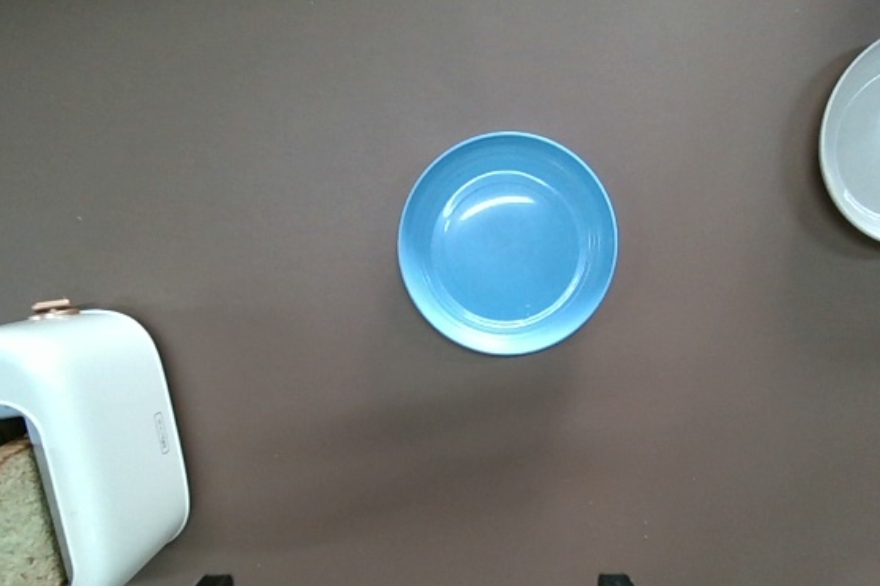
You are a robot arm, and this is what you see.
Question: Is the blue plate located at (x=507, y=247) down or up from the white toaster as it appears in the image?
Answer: Up

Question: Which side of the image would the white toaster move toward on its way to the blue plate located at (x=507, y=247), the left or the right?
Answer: Right

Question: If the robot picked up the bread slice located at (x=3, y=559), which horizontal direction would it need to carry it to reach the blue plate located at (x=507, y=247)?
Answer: Right

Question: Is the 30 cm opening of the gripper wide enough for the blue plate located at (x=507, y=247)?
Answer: Yes

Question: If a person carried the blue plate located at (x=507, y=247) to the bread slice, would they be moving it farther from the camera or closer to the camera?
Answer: Closer

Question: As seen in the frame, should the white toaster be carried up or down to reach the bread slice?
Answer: Down

